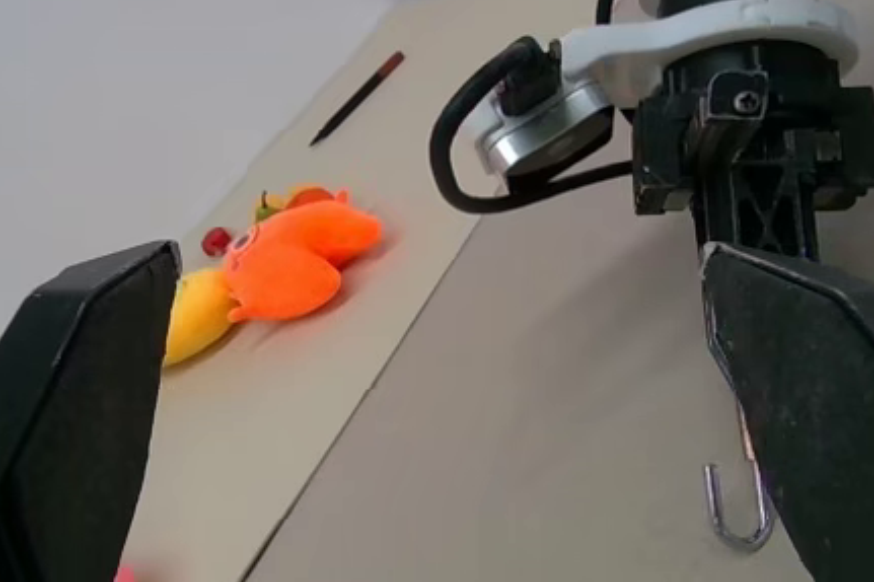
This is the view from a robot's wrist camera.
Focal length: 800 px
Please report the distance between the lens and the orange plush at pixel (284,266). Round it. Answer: Maybe 49 cm.
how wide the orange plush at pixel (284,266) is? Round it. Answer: Something like 10 cm.
